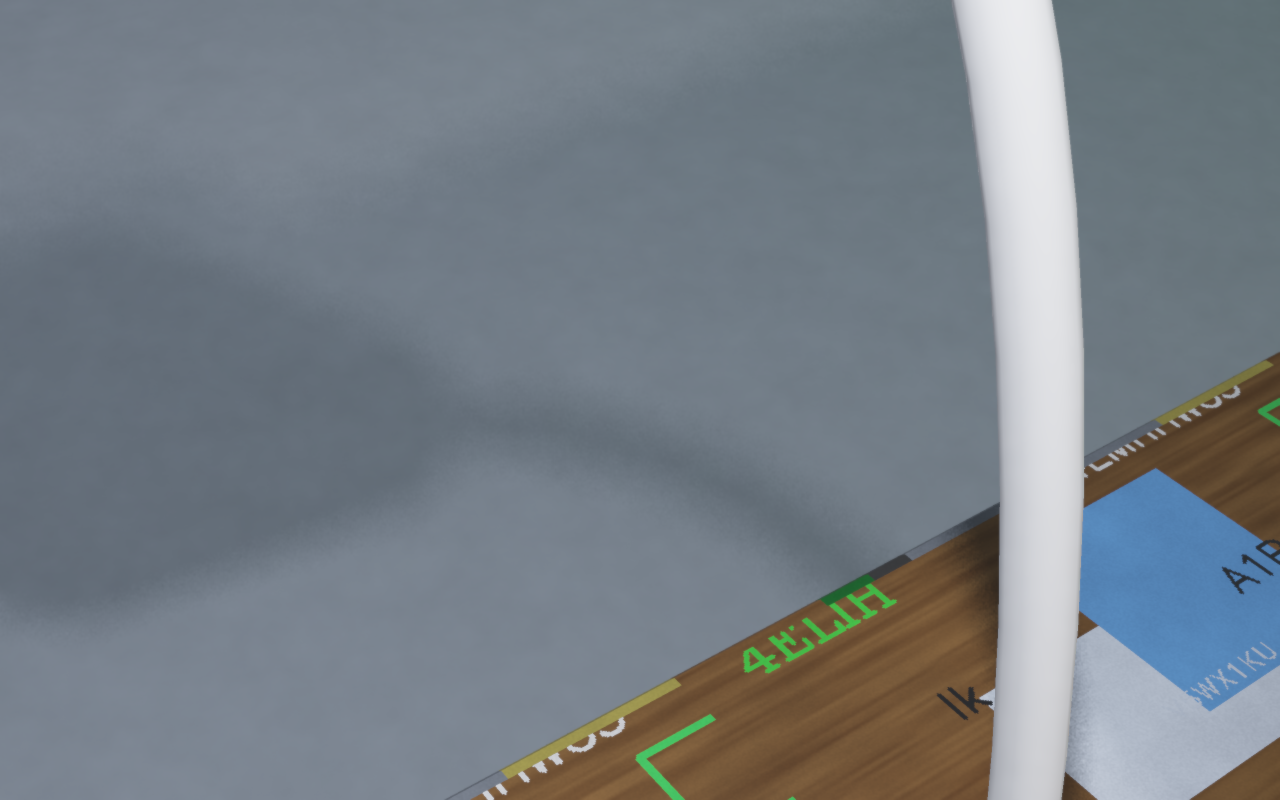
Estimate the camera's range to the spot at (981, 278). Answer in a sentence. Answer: The estimated depth of the spot at (981, 278) from the camera is 1.74 m.
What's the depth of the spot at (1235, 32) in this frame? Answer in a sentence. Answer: The spot at (1235, 32) has a depth from the camera of 2.17 m.
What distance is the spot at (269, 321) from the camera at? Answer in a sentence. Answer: The camera is separated from the spot at (269, 321) by 1.67 m.
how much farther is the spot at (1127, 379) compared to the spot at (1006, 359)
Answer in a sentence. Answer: Seen from the camera, the spot at (1127, 379) lies further off than the spot at (1006, 359) by about 1.36 m.
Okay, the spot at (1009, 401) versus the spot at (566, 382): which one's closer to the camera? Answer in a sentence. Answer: From the camera's viewpoint, the closer of the spot at (1009, 401) and the spot at (566, 382) is the spot at (1009, 401).
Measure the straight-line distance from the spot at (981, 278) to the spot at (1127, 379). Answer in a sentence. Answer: The estimated distance from the spot at (1127, 379) to the spot at (981, 278) is 0.19 m.
